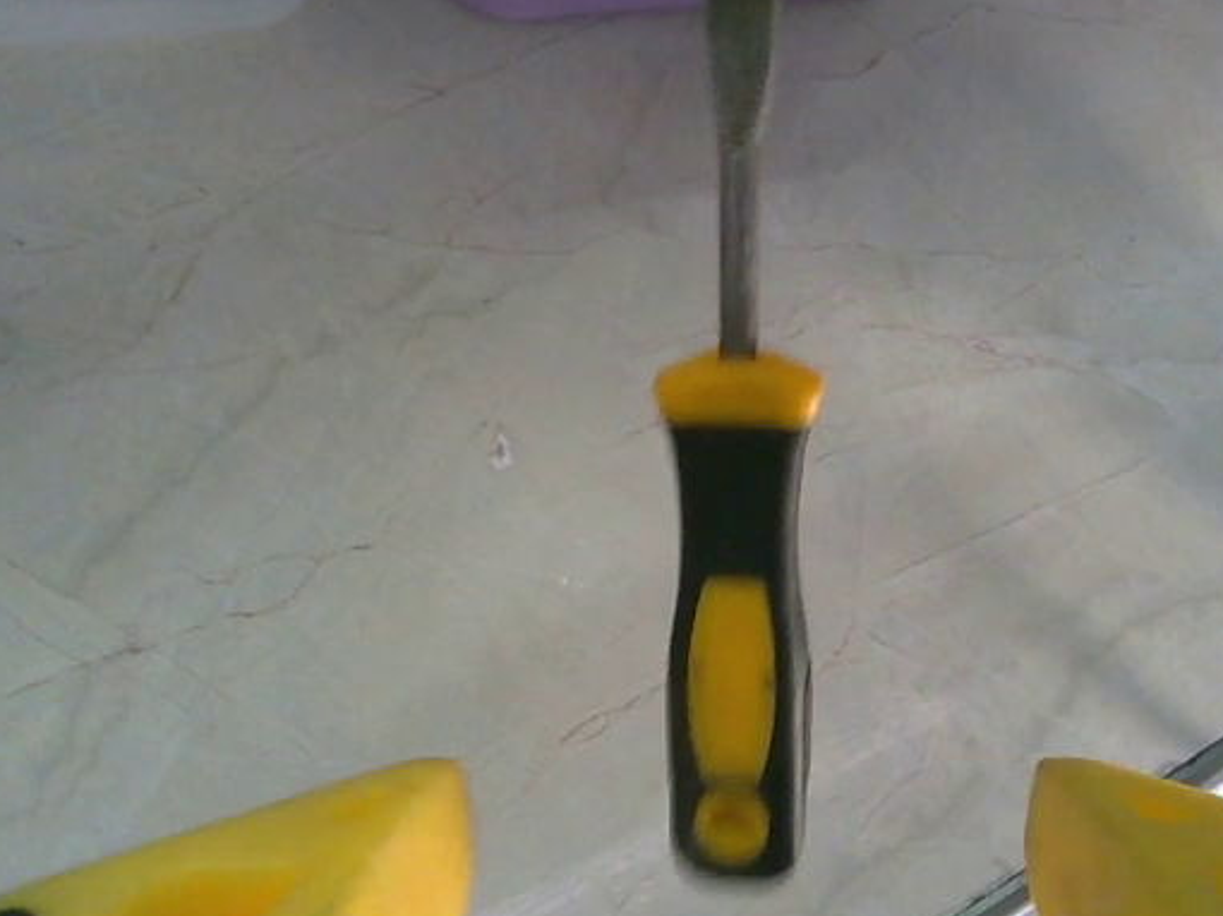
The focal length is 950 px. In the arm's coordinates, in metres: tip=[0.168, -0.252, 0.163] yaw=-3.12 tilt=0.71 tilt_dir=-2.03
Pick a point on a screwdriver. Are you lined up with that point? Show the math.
Screwdriver: pixel (737, 598)
Spot straight below the gripper: (721, 797)
Offset right in the image ~ -0.001 m
Offset up in the image ~ 0.021 m
Image right, in the arm's axes = (cos(yaw), sin(yaw)) = (cos(-3.12), sin(-3.12)) = (-1.000, -0.022)
Image up, in the arm's axes = (-sin(yaw), cos(yaw)) = (0.022, -1.000)
Move = offset right * image right + offset up * image up = -0.001 * (-1.000, -0.022) + 0.021 * (0.022, -1.000) = (0.001, -0.021) m
New position = tip + move = (0.168, -0.252) + (0.001, -0.021) = (0.169, -0.273) m
Distance to move = sqrt(0.001**2 + (-0.021)**2) = 0.021 m
Lined up (within 0.02 m)? 0.021 >= 0.02, so no
